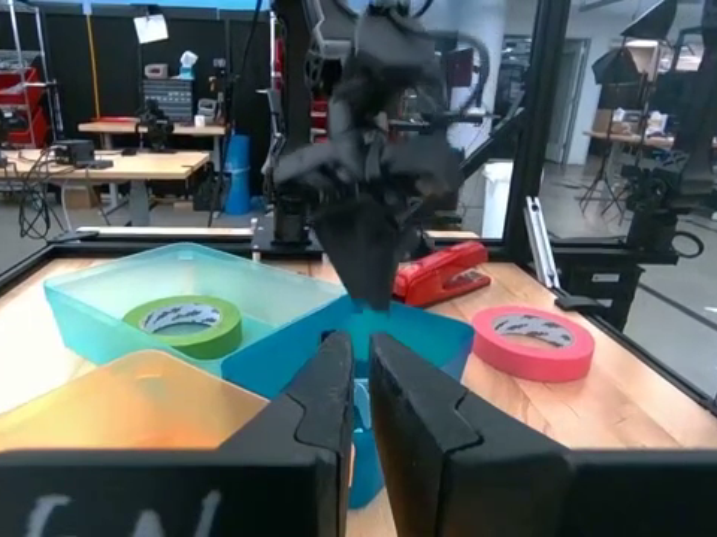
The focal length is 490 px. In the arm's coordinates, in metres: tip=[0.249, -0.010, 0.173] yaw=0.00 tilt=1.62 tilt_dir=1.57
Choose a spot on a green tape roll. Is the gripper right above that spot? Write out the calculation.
Green tape roll: at (211, 312)
Spot straight below the gripper: below the picture
Gap right in the picture ≈ -0.122 m
Gap up in the picture ≈ 0.380 m
Picture right, in the arm's axes = (cos(yaw), sin(yaw)) = (cos(0.00), sin(0.00)) = (1.000, 0.000)
Picture up, in the arm's axes = (-sin(yaw), cos(yaw)) = (0.000, 1.000)
Move = gap right · picture right + gap up · picture up = -0.122 · (1.000, 0.000) + 0.380 · (0.000, 1.000) = (-0.122, 0.380) m
Goal = tip + move = (0.249, -0.010) + (-0.122, 0.380) = (0.127, 0.370) m
Distance to move = √((-0.122)² + 0.380²) = 0.399 m
Lined up (within 0.02 m)? 0.399 ≥ 0.02, so no
